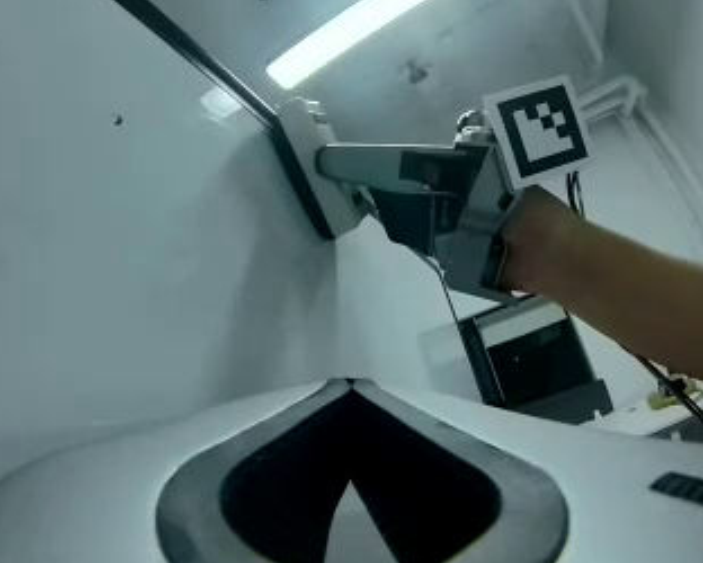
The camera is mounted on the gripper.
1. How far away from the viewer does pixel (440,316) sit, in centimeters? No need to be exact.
Pixel (440,316) is at a depth of 65 cm.
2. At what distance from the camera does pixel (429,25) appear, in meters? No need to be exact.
The distance from the camera to pixel (429,25) is 1.95 m.
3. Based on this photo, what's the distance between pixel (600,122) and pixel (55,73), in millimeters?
distance from pixel (600,122) to pixel (55,73) is roughly 3390 mm
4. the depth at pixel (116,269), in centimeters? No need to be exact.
The camera is separated from pixel (116,269) by 10 cm.
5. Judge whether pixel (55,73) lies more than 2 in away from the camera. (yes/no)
Yes
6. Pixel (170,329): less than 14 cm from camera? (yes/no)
Yes
